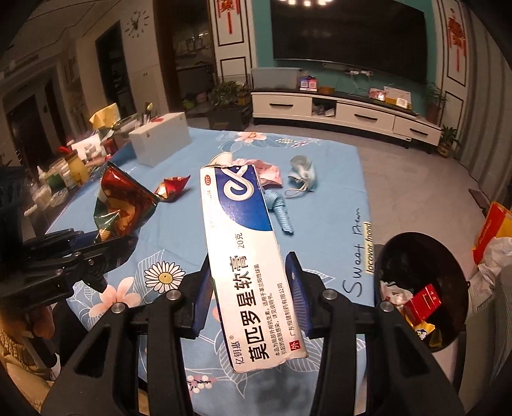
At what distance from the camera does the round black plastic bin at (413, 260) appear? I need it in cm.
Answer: 28.7
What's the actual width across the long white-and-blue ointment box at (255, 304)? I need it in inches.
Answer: 1.6
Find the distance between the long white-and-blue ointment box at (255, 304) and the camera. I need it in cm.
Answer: 9.2
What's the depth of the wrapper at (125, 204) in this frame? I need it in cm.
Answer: 13.9
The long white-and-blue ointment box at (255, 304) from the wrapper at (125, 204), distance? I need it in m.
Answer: 0.128
